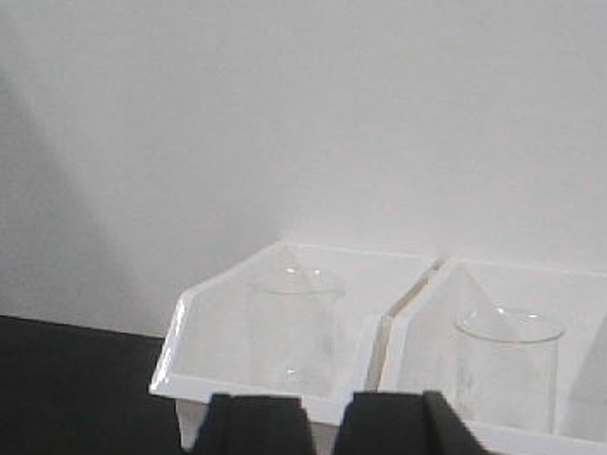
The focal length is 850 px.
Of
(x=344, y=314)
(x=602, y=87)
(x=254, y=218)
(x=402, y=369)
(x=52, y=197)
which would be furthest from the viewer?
(x=52, y=197)

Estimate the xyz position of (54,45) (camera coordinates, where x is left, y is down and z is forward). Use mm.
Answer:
(245, -179, 848)

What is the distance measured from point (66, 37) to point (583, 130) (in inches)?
19.51

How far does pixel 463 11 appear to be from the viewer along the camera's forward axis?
697mm

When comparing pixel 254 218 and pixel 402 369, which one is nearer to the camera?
pixel 402 369

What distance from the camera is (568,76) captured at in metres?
0.677

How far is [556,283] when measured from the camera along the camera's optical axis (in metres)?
0.700

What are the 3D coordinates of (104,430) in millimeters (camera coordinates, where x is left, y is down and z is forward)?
(153, 156, 660)

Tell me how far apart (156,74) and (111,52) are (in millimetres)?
53

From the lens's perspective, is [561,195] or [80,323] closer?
[561,195]

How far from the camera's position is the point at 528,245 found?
714mm

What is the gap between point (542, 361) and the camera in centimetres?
56.9

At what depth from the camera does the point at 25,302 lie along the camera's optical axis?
36.33 inches

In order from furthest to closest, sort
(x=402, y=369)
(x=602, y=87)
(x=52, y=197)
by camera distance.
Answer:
(x=52, y=197), (x=602, y=87), (x=402, y=369)

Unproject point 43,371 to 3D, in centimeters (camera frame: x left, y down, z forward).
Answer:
(23.5, 13.1, 78.1)

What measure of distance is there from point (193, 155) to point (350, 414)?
72.3 centimetres

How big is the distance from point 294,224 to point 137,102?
0.196 m

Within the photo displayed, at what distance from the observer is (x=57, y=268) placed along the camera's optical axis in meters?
0.898

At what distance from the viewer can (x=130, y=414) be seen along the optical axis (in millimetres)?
687

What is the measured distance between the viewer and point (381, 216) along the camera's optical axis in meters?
0.757

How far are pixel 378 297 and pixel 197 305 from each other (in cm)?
18.0

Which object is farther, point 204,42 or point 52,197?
point 52,197

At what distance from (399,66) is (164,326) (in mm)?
356
